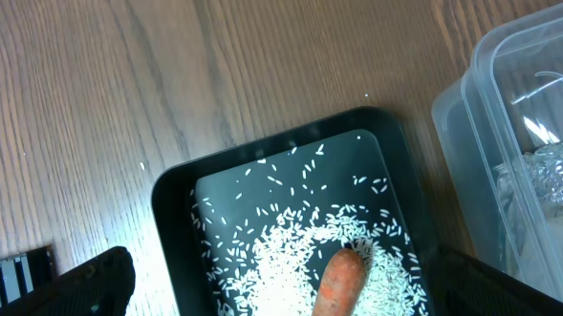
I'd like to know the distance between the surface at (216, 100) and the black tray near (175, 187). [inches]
Best guess: 3.2 inches.
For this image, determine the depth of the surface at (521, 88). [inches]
Somewhere near 9.3 inches.
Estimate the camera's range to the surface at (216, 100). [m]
About 0.268 meters from the camera.
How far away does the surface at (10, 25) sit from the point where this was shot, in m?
About 0.297 meters.
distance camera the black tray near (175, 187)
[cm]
Its depth is about 25.0 centimeters.
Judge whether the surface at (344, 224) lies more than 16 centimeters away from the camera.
Yes.
